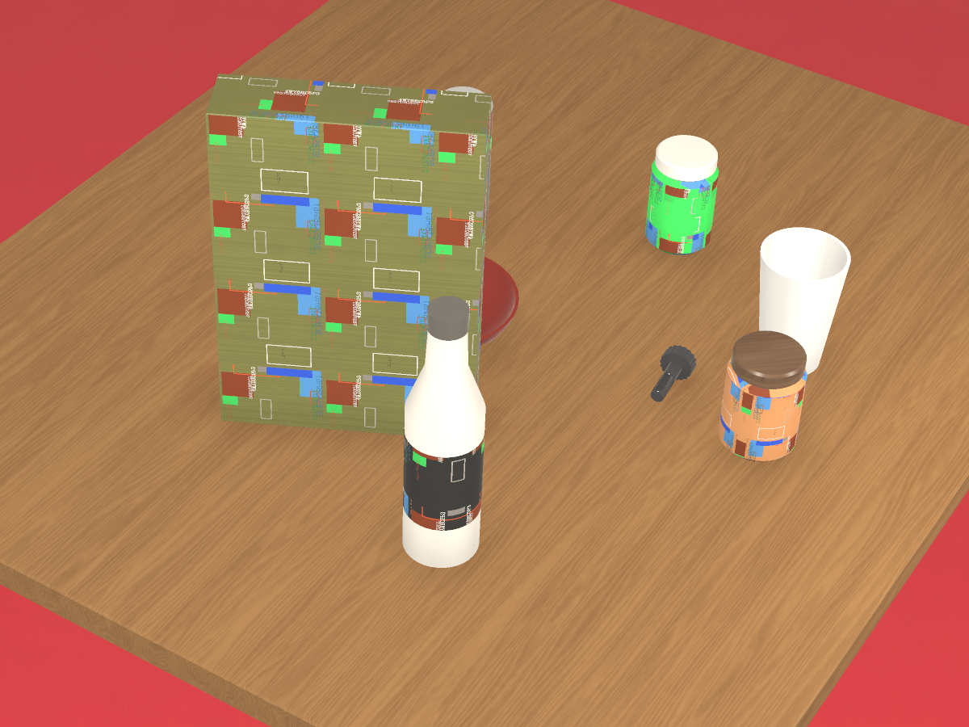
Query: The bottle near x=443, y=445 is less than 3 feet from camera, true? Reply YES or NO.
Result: NO
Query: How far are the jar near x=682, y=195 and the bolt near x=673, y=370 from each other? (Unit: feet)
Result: 0.6 feet
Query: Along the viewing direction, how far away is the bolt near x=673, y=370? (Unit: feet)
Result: 6.2 feet
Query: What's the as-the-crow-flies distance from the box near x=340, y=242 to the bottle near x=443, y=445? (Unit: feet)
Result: 0.6 feet
